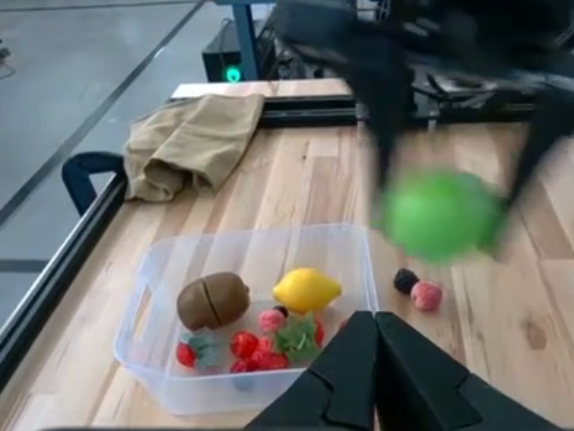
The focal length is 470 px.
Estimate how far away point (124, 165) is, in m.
0.646
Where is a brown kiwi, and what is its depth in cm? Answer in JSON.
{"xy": [213, 297], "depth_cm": 42.8}
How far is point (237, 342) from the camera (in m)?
0.420
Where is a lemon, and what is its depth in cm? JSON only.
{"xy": [304, 291], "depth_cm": 42.7}
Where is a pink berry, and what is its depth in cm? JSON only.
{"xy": [424, 295], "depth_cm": 45.6}
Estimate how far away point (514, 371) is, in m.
0.392
